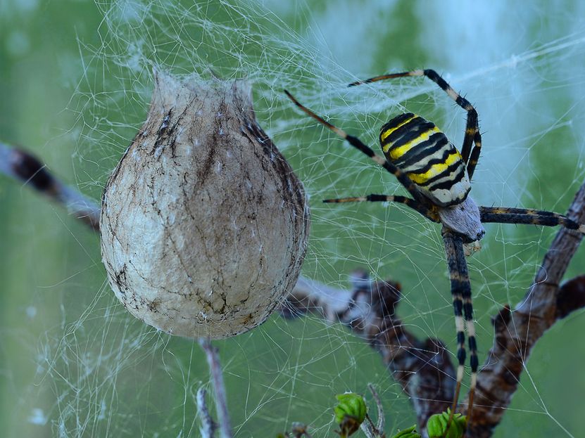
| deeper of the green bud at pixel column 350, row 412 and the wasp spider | the wasp spider |
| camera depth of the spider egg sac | 7 cm |
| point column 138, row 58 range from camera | 9 cm |
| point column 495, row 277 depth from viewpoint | 11 cm |
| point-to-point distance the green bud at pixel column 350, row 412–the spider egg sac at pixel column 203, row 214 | 2 cm |
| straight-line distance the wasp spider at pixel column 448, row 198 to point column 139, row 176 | 3 cm |
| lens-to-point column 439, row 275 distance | 11 cm |
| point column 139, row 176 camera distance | 7 cm |
